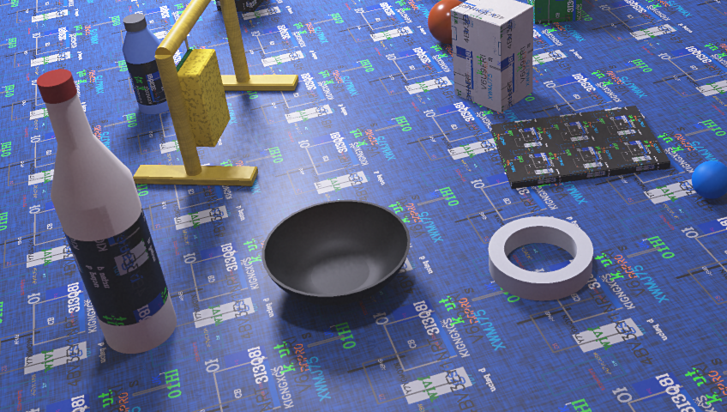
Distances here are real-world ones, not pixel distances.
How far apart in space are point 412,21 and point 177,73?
50.9cm

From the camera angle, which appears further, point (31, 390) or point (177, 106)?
point (177, 106)

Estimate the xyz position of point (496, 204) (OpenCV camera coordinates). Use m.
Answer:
(0.156, -0.002, 1.073)

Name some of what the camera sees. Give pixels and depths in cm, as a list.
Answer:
- box (493, 51): 118.1 cm
- bottle (143, 64): 127.3 cm
- sponge (203, 95): 110.6 cm
- ball (710, 179): 101.4 cm

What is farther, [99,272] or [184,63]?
[184,63]

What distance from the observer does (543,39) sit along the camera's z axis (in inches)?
54.26

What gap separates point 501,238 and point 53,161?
2.078ft

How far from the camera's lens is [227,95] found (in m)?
1.342

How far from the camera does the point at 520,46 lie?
3.936 ft

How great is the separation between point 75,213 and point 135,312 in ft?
0.426

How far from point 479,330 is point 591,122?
38.8cm

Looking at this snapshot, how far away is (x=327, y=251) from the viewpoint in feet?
3.376

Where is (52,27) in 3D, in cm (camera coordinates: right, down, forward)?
(-54.1, -31.1, 159.7)

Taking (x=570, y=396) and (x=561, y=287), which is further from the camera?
(x=561, y=287)

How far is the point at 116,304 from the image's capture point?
0.897 meters

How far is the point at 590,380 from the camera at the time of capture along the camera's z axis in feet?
2.788

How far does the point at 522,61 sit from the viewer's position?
1216 millimetres

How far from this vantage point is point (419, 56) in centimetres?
137.8
